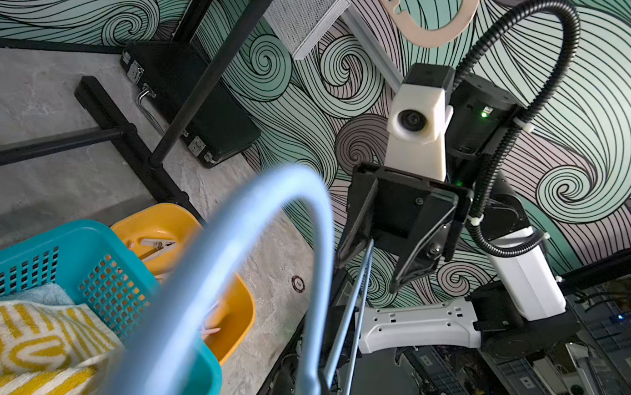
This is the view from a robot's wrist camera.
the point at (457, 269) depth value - 79.8 cm.
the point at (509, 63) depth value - 62.6 cm.
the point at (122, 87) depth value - 64.7 cm.
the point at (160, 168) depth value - 56.3 cm.
